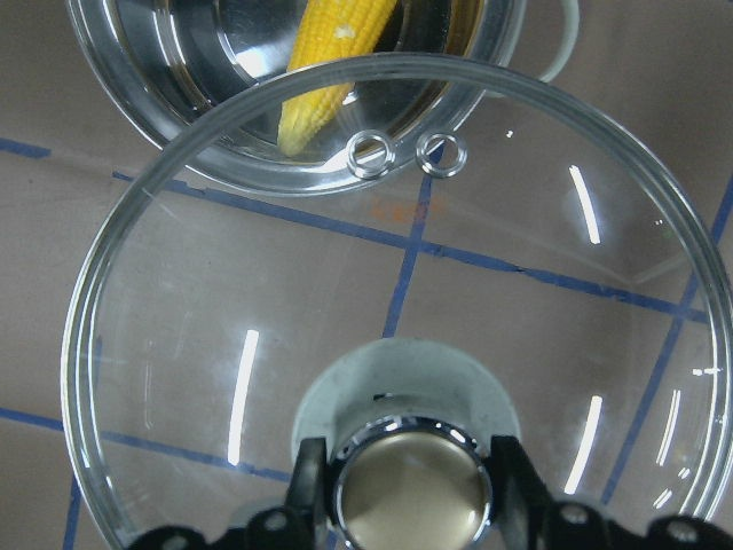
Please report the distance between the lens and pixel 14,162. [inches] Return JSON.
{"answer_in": 17.0}

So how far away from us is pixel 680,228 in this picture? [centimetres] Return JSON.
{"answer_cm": 19.4}

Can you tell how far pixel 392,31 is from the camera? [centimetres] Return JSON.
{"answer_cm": 37.1}

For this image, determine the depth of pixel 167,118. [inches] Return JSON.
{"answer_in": 11.9}

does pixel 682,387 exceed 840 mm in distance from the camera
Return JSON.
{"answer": false}

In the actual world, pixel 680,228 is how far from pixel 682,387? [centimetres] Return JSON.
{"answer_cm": 33.5}

